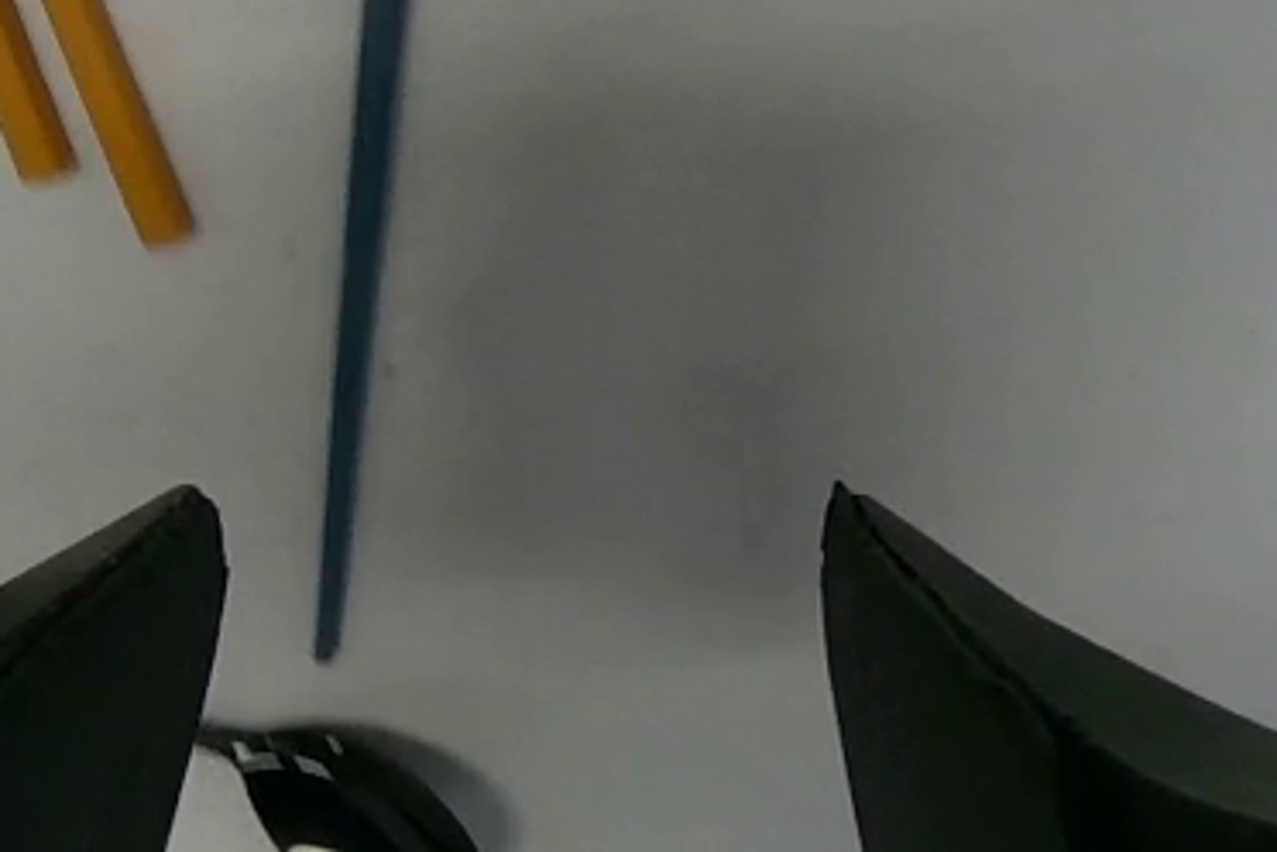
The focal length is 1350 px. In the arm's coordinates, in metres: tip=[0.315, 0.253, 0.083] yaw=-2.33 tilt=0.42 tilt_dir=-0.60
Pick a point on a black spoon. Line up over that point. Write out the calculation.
Black spoon: pixel (365, 836)
Going straight down, the gripper lands at: (569, 285)
Gap right in the image ≈ -0.036 m
Gap up in the image ≈ -0.104 m
Image right, in the arm's axes = (cos(yaw), sin(yaw)) = (cos(-2.33), sin(-2.33)) = (-0.688, -0.725)
Image up, in the arm's axes = (-sin(yaw), cos(yaw)) = (0.725, -0.688)
Move = gap right × image right + gap up × image up = -0.036 × (-0.688, -0.725) + (-0.104) × (0.725, -0.688) = (-0.051, 0.098) m
Goal = tip + move = (0.315, 0.253) + (-0.051, 0.098) = (0.264, 0.351) m
Distance to move = √((-0.051)² + 0.098²) = 0.110 m
Lined up already (within 0.02 m)? 0.110 ≥ 0.02, so no
